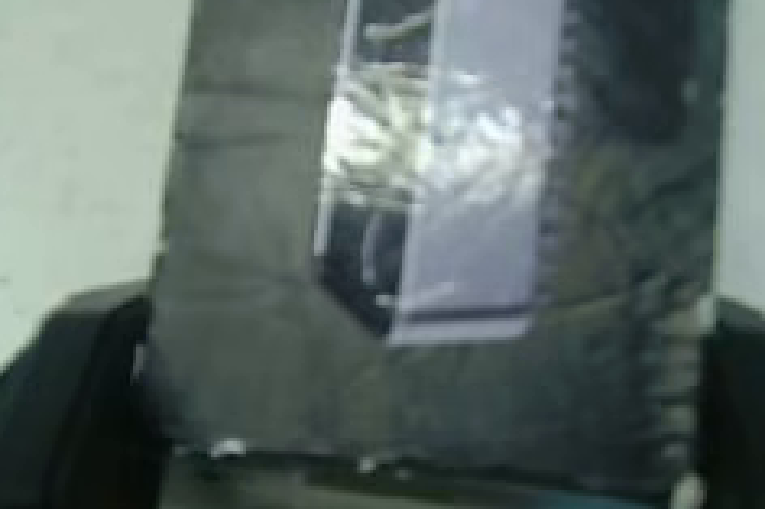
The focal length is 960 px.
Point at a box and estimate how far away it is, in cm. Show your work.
Position in the image: (435, 248)
Endpoints: (196, 11), (722, 55)
Size in pixels = sqrt((722 - 196)^2 + (55 - 11)^2) = 528 px
Real size: about 5.4 cm
Distance from the camera = focal length * real size / size in pixels = 960 * 5.4 / 528 = 9.8 cm
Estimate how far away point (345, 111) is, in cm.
9.6
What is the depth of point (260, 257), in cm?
9.4
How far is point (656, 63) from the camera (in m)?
0.096
